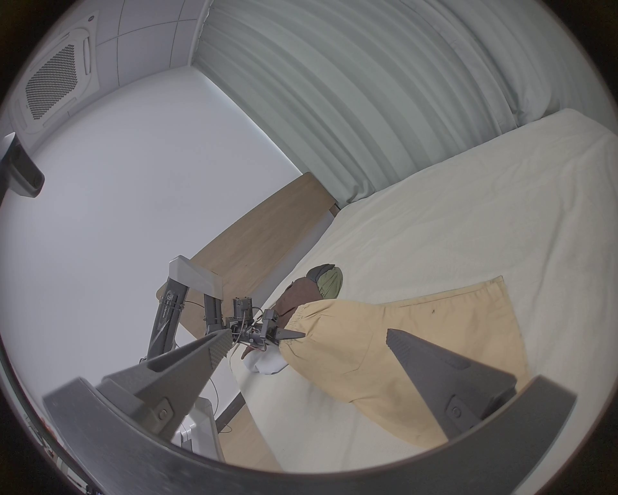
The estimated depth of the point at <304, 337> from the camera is 35.2 cm.
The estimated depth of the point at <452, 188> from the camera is 52.9 cm.
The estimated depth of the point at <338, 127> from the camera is 106.2 cm.
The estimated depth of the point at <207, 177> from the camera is 104.5 cm.
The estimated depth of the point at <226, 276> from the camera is 93.1 cm.
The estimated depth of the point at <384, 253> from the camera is 55.7 cm.
